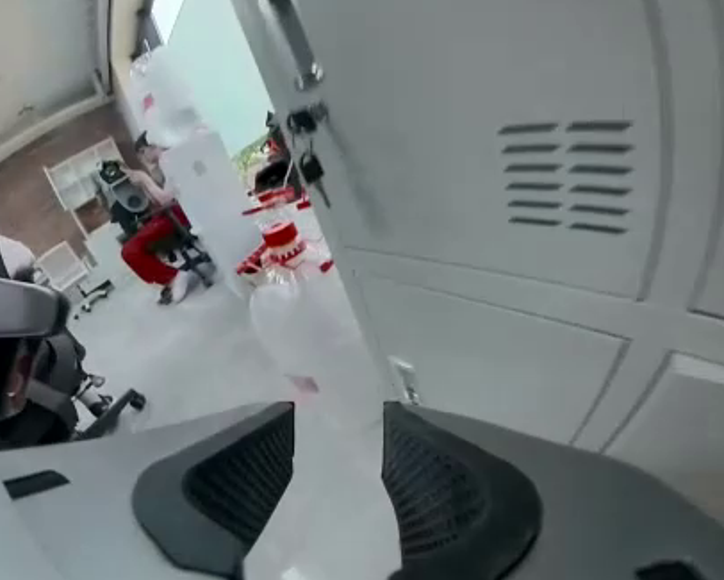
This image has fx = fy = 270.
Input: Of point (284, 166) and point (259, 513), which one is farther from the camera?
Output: point (284, 166)
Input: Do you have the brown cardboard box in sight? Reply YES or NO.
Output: NO
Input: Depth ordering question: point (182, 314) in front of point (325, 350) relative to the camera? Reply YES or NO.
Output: NO
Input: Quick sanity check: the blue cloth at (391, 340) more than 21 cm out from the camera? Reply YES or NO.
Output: I can't find the blue cloth in this picture.
